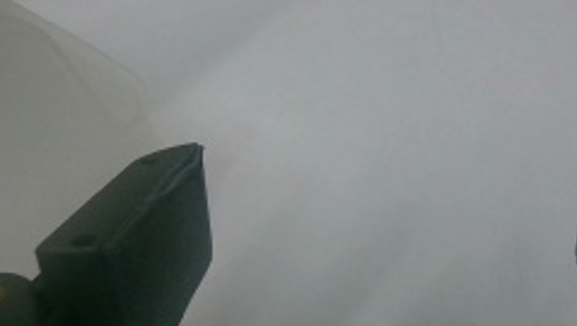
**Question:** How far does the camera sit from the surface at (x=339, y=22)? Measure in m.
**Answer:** About 0.234 m.

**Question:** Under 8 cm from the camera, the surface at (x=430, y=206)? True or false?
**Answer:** False.

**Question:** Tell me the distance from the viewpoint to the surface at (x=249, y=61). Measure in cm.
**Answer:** About 22.8 cm.

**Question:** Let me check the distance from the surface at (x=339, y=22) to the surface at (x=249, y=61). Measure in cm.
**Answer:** About 4.3 cm.

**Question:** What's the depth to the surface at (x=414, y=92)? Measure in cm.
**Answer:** About 19.4 cm.

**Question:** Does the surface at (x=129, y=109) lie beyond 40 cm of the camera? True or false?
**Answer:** False.

